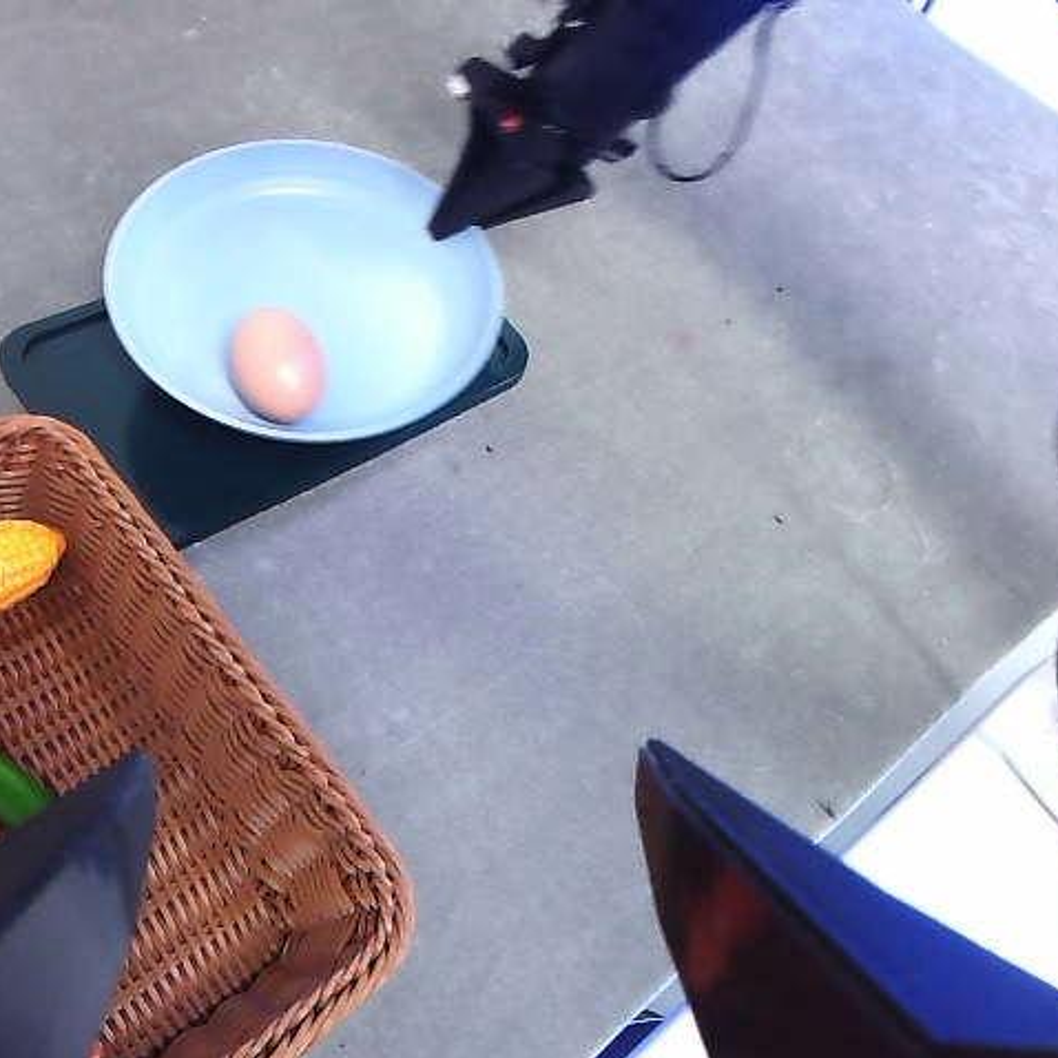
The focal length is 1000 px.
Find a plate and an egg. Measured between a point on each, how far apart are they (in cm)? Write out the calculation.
Plate: pixel (306, 226), depth ~ 62.2 cm
Egg: pixel (277, 359), depth ~ 53.7 cm
Difference in the image plane ~ 9.7 cm
Depth difference = 62.2 - 53.7 = 8.5 cm
Distance = sqrt(difference in the image plane**2 + depth difference**2) = sqrt(9.7**2 + 8.5**2) = 12.9 cm
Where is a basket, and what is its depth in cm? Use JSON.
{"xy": [277, 913], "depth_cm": 41.5}
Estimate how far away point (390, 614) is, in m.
0.51
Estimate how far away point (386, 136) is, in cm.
70.6
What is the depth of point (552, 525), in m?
0.55
